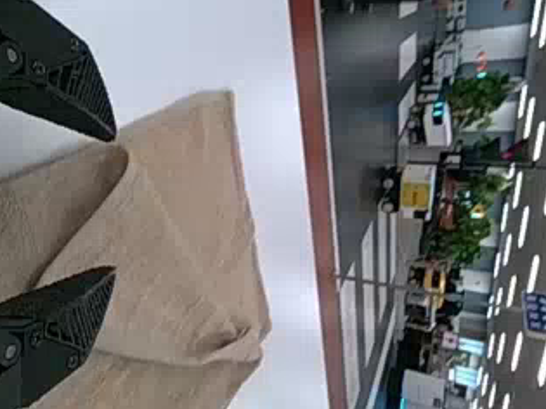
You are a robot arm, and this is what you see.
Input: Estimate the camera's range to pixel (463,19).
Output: 12.160 metres
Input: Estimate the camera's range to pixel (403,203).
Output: 5.360 metres
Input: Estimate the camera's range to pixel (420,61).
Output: 8.173 metres
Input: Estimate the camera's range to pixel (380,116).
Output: 5.071 metres
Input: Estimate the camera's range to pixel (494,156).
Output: 6.077 metres
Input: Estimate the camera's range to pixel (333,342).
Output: 4.006 metres
